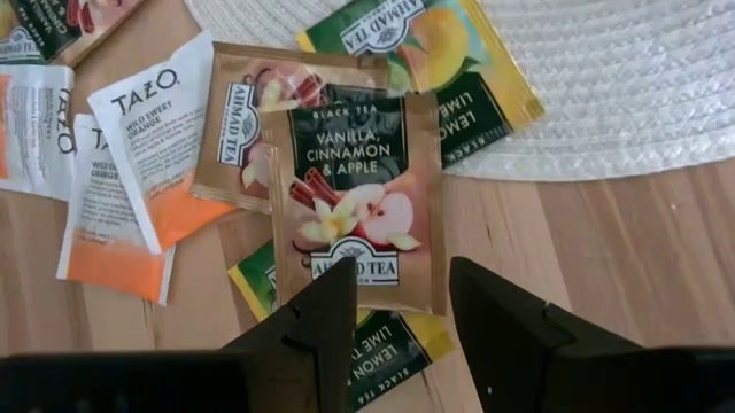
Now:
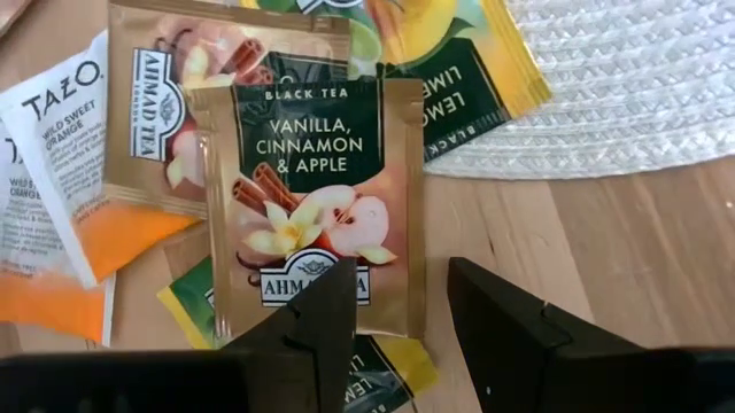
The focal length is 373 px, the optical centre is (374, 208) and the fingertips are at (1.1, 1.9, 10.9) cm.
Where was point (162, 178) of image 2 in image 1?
[238, 180]
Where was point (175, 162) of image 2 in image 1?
[248, 167]
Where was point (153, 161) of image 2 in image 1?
[233, 166]
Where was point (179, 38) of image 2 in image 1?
[261, 75]
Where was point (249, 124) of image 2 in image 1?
[301, 138]
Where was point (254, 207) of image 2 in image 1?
[305, 203]
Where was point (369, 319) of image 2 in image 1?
[397, 297]
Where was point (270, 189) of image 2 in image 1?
[317, 189]
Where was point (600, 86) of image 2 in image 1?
[578, 111]
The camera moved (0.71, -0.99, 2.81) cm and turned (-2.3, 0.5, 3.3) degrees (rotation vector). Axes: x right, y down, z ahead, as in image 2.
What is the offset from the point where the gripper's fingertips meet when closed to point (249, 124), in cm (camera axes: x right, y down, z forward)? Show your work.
Match in image 1: (301, 138)
Lens distortion: small
With the camera's turn undone = (301, 138) rotated by (2.3, -0.5, -3.3) degrees = (293, 127)
Shift in x = 293 - 249 = 44 px
Pixels from centre = 293 - 374 = -81 px
Depth = (focal length * move right - pixels from centre * move ahead) / shift = (373 * 0.71 - (-81) * 2.81) / 44 = (264.83 - (-227.61)) / 44 = 492.44 / 44 = 11.2 cm
Right of the camera = (x - centre x) * depth / focal length = (249 - 374) * 11.2 / 373 = -3.8 cm
Down from the camera = (y - centre y) * depth / focal length = (124 - 208) * 11.2 / 373 = -2.5 cm
From the fingertips = (right, down, depth) - fingertips = (-3.8, -2.5, 11.2) - (1.1, 1.9, 10.9) = (-4.9, -4.4, 0.3) cm
Is that point where the fingertips would close? no
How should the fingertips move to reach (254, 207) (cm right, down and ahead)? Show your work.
Match in image 1: (305, 203)
Lens distortion: small
With the camera's turn undone = (305, 203) rotated by (2.3, -0.5, -3.3) degrees = (301, 192)
Shift in x = 301 - 254 = 47 px
Pixels from centre = 301 - 374 = -73 px
Depth = (focal length * move right - pixels from centre * move ahead) / shift = (373 * 0.71 - (-73) * 2.81) / 47 = (264.83 - (-205.13)) / 47 = 469.96 / 47 = 10.0 cm
Right of the camera = (x - centre x) * depth / focal length = (254 - 374) * 10.0 / 373 = -3.2 cm
Down from the camera = (y - centre y) * depth / focal length = (207 - 208) * 10.0 / 373 = 0.0 cm
From the fingertips = (right, down, depth) - fingertips = (-3.2, 0.0, 10.0) - (1.1, 1.9, 10.9) = (-4.3, -1.9, -0.9) cm
Is that point where the fingertips would close? no
